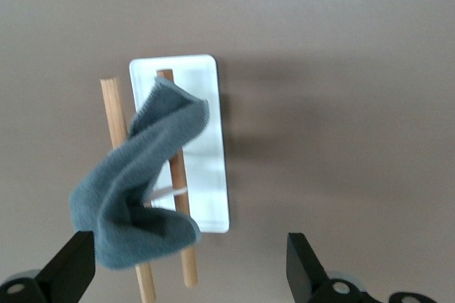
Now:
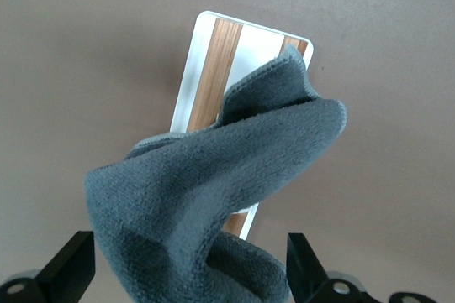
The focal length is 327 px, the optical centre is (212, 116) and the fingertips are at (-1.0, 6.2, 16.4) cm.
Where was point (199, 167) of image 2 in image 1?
[114, 169]
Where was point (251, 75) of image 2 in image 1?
[146, 102]
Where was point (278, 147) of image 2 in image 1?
[158, 143]
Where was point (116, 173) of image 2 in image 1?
[77, 187]
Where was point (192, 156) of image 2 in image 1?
[109, 164]
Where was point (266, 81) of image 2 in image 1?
[154, 104]
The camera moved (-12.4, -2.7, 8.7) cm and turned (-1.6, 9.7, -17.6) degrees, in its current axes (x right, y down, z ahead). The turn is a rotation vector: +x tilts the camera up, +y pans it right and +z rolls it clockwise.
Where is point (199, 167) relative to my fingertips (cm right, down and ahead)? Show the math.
Same point in image 1: (114, 169)
Lens distortion: small
With the camera's turn undone = (114, 169) rotated by (1.6, -9.7, 17.6) degrees = (40, 120)
Disparity in x = 40 − 199 = -159 px
Pixels from centre = 40 − 212 = -172 px
Depth = (focal length × move right − pixels from centre × move ahead) ÷ disparity = (327 × (-12.4) − (-172) × 8.7) ÷ (-159) = (-4054.8 − (-1496.4)) ÷ (-159) = -2558.4 ÷ (-159) = 16.1 cm
Right of the camera = (x − centre x) × depth ÷ focal length = (199 − 212) × 16.1 ÷ 327 = -0.6 cm
Down from the camera = (y − centre y) × depth ÷ focal length = (167 − 116) × 16.1 ÷ 327 = 2.5 cm
Offset = (right, down, depth) − fingertips = (-0.6, 2.5, 16.1) − (-1.0, 6.2, 16.4) = (0.4, -3.7, -0.3) cm
Would closing now pinch that exact spot? no
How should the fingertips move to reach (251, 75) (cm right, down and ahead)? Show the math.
Same point in image 1: (146, 102)
Lens distortion: small
With the camera's turn undone = (146, 102) rotated by (1.6, -9.7, 17.6) degrees = (96, 63)
Disparity in x = 96 − 251 = -155 px
Pixels from centre = 96 − 212 = -116 px
Depth = (focal length × move right − pixels from centre × move ahead) ÷ disparity = (327 × (-12.4) − (-116) × 8.7) ÷ (-155) = (-4054.8 − (-1009.2)) ÷ (-155) = -3045.6 ÷ (-155) = 19.6 cm
Right of the camera = (x − centre x) × depth ÷ focal length = (251 − 212) × 19.6 ÷ 327 = 2.3 cm
Down from the camera = (y − centre y) × depth ÷ focal length = (75 − 116) × 19.6 ÷ 327 = -2.5 cm
Offset = (right, down, depth) − fingertips = (2.3, -2.5, 19.6) − (-1.0, 6.2, 16.4) = (3.3, -8.7, 3.2) cm
Would closing now pinch that exact spot? no
